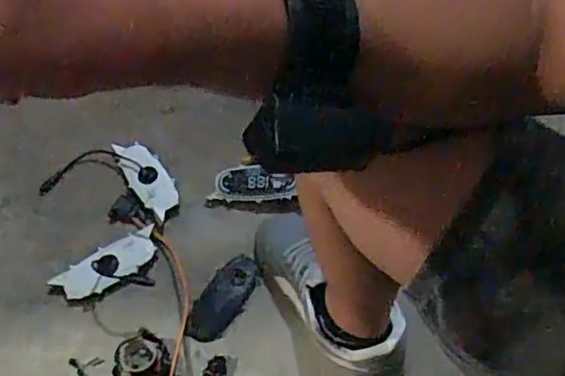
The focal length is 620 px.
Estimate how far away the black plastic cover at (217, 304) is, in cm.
83.8
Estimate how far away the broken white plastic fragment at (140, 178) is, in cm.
91.5
